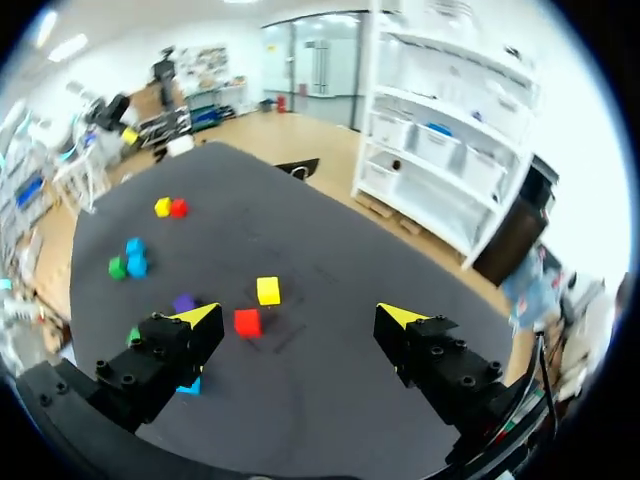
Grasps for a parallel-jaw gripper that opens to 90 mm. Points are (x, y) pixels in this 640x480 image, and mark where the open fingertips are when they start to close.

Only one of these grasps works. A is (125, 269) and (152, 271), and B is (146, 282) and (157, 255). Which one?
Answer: A

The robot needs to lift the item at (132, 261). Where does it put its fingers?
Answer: [[135, 279], [147, 254]]

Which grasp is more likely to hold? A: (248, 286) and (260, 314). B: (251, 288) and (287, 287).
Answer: B

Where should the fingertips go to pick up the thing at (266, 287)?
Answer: [[252, 295], [286, 293]]

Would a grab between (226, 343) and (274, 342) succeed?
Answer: No

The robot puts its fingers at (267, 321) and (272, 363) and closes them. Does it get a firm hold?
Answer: No

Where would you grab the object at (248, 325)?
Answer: [[231, 327], [268, 324]]

